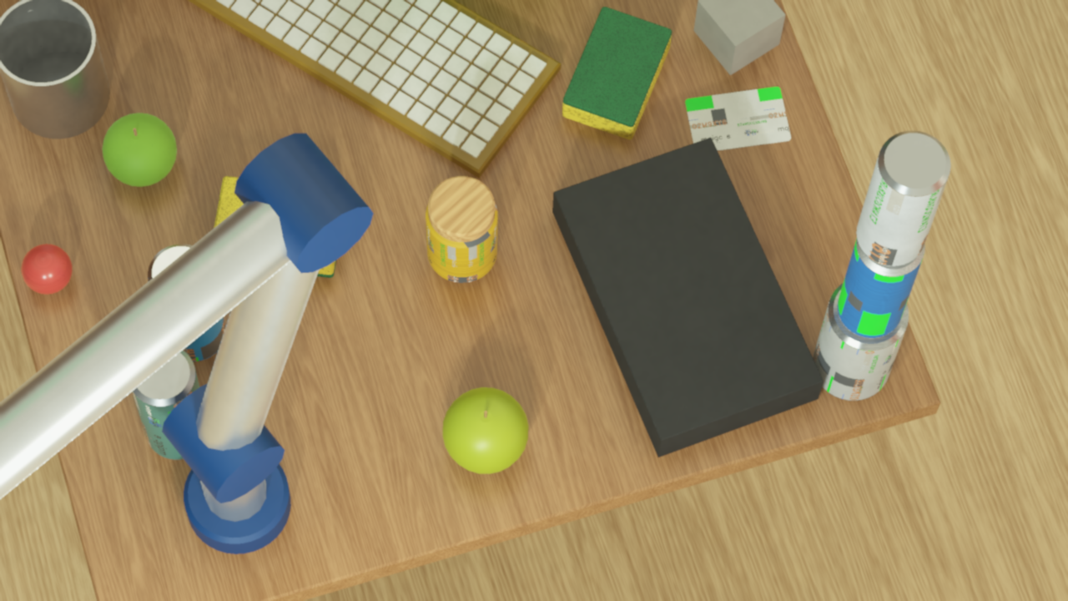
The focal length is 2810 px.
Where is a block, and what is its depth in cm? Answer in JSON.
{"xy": [738, 29], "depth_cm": 245.8}
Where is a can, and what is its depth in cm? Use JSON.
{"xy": [875, 294], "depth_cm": 218.8}
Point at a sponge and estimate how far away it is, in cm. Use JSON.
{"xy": [617, 73], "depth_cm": 246.6}
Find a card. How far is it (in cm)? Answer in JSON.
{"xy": [739, 118], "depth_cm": 248.4}
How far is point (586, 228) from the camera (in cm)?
239.4
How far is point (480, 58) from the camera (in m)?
2.485
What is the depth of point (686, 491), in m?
3.313
